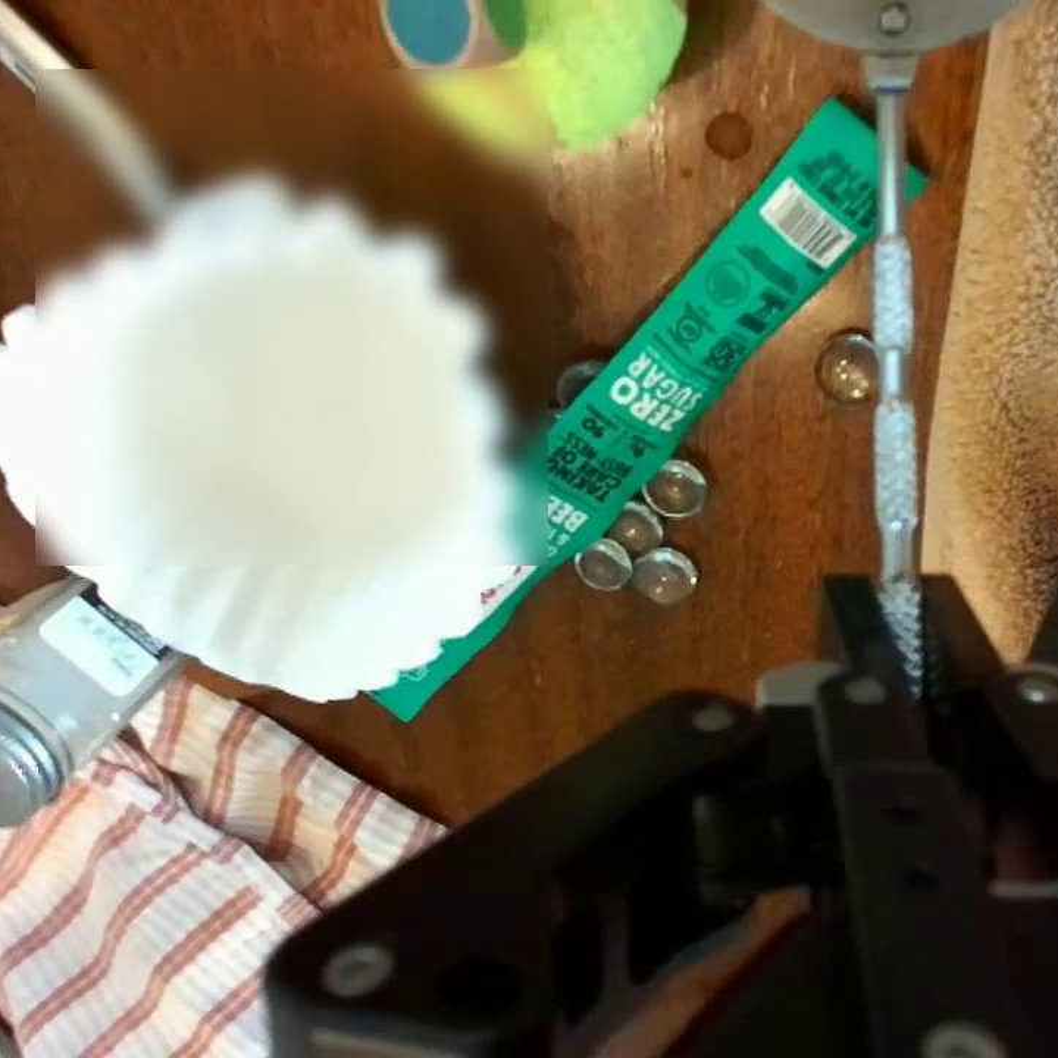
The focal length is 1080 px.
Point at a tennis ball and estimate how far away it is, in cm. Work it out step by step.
Pixel: (566, 93)
Edges: (422, 80), (667, 80)
Apparent span = 667 - 422 = 245 px
True span ≈ 5.0 cm
Distance from the camera = focal length * true span / apparent span = 1080 * 5.0 / 245 = 22.0 cm
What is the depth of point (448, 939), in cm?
8.7
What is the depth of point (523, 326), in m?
0.303
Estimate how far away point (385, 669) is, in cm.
30.8
